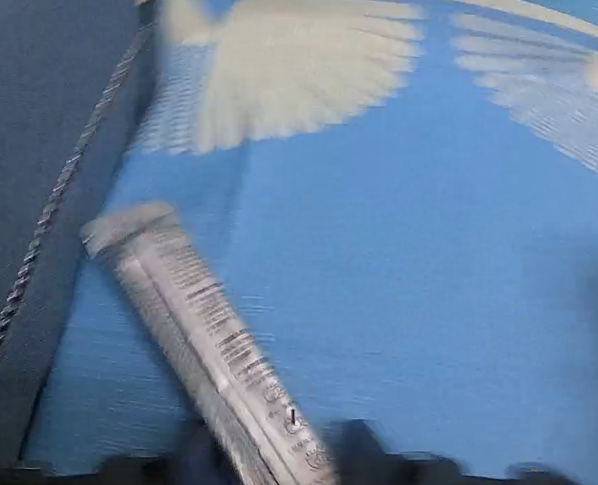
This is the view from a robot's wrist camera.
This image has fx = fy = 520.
(1) Where in the image can you see a silver stick packet?
Solution: (213, 330)
(2) Give the pixel coordinates of the blue cloth.
Solution: (472, 296)
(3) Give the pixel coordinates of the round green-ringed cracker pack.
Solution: I can't tell, because I don't see any round green-ringed cracker pack.
